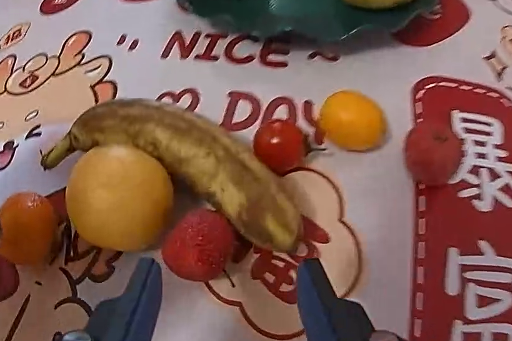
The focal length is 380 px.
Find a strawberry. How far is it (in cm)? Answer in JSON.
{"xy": [197, 250], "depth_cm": 16.2}
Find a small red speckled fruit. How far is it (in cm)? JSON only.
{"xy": [433, 151], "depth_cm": 17.3}
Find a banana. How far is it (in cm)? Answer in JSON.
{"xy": [197, 151], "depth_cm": 18.3}
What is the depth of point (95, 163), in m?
0.170
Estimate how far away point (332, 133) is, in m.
0.198
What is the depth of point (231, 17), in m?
0.249
